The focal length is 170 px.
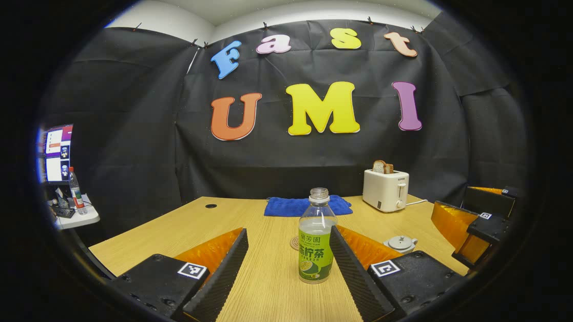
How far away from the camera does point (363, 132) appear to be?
2.250ft

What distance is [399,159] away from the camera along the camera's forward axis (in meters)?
0.683

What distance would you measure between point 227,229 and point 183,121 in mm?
785

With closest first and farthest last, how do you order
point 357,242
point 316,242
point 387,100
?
point 357,242 → point 316,242 → point 387,100

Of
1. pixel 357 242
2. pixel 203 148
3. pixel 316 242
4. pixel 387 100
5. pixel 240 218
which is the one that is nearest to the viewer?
pixel 357 242

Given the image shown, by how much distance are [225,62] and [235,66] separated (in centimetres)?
11.1

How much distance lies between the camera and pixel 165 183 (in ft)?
2.417

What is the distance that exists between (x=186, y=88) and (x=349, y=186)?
3.943 feet

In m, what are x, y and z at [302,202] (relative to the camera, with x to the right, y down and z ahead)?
(0.065, 0.198, 0.661)

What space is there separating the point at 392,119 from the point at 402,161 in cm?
24.3

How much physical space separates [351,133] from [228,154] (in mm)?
604

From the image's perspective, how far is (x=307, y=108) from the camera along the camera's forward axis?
0.721 meters

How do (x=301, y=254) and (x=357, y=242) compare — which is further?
(x=301, y=254)

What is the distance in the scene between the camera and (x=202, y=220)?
0.485 meters

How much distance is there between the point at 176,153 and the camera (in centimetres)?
82.1

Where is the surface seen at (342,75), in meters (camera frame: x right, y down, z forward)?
(0.287, -0.499, 0.701)

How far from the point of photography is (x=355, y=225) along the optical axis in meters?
0.434

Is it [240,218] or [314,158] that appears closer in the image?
[240,218]

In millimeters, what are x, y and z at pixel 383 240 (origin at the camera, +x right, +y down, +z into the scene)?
(247, 228, 318)

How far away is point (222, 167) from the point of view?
79.1 cm

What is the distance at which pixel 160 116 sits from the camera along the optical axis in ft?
2.370

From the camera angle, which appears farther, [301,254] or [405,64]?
[405,64]

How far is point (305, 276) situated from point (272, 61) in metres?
1.042
